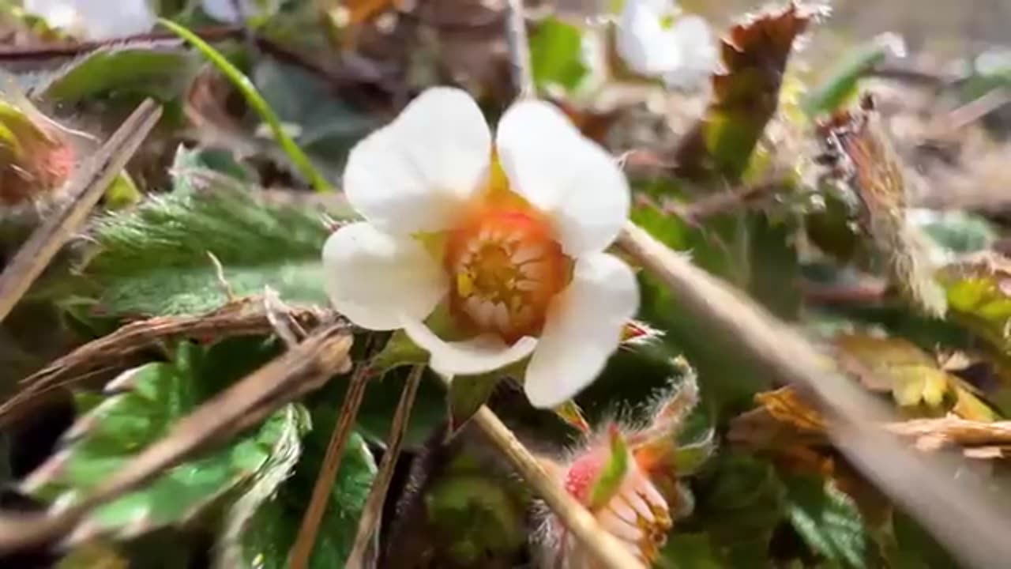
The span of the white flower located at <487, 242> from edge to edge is 1.6cm.
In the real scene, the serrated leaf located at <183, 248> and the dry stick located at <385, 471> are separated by 1.9cm, point to point.
